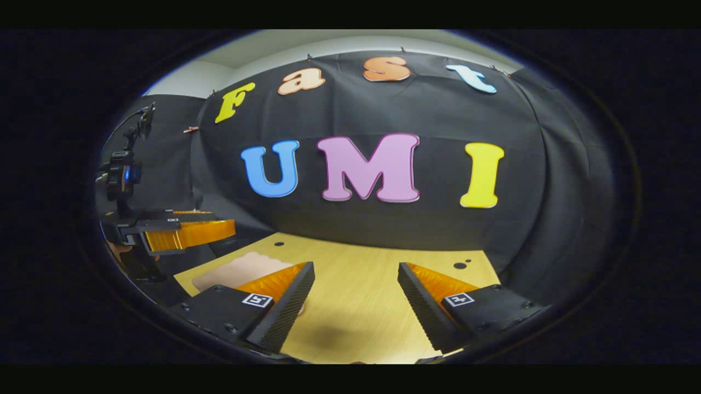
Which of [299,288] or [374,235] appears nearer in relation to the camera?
[299,288]

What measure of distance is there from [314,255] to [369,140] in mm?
595

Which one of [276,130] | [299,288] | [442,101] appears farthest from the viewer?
[276,130]

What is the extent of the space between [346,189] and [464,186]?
1.559ft

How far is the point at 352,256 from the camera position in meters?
0.701

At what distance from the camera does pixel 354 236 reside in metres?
0.741

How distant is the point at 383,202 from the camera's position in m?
0.637

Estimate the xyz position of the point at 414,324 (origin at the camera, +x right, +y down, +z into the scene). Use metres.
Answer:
(0.170, 0.346, 0.300)

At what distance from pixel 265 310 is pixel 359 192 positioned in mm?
607

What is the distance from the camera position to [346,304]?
1.383 ft

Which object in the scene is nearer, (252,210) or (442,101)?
(442,101)

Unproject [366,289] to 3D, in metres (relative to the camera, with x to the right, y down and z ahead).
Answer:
(0.051, 0.299, 0.491)

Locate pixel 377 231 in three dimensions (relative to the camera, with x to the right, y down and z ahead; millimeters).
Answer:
(114, 102, 698)

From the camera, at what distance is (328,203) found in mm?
706

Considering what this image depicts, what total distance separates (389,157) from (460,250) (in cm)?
57.1

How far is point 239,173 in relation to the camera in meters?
0.718

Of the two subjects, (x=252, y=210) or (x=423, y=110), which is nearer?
(x=423, y=110)

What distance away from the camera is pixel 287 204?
772 mm

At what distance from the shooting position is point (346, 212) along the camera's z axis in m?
0.699

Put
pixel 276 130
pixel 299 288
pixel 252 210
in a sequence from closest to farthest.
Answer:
pixel 299 288 < pixel 276 130 < pixel 252 210

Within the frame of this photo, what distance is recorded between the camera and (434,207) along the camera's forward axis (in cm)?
58.5

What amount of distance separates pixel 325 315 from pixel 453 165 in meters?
0.711

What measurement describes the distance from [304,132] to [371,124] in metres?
0.284
